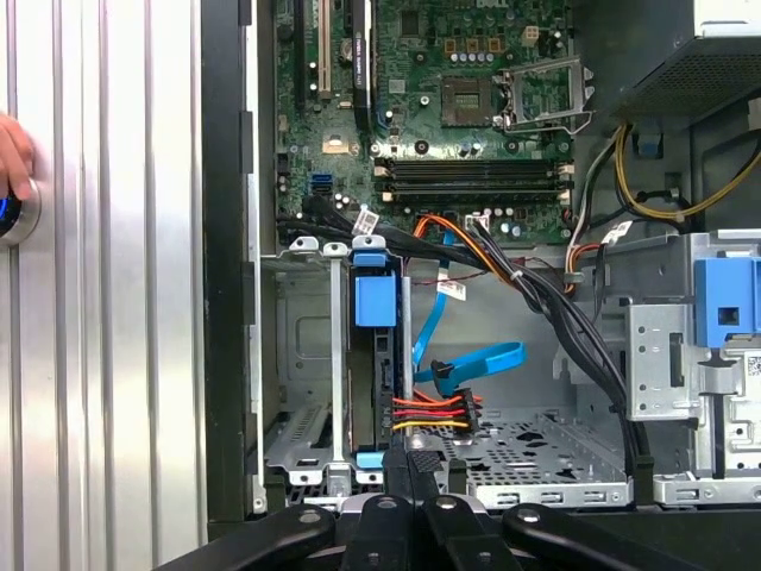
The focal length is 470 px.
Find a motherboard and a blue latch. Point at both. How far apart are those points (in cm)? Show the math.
Motherboard: pixel (421, 106), depth ~ 39.1 cm
Blue latch: pixel (728, 282), depth ~ 23.6 cm
Offset in the image plane ~ 20.5 cm
Depth offset = 39.1 - 23.6 = 15.5 cm
Distance = sqrt(offset in the image plane**2 + depth offset**2) = sqrt(20.5**2 + 15.5**2) = 25.7 cm
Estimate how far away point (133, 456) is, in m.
0.407
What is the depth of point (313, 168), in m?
0.389
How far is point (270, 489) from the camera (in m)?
0.236
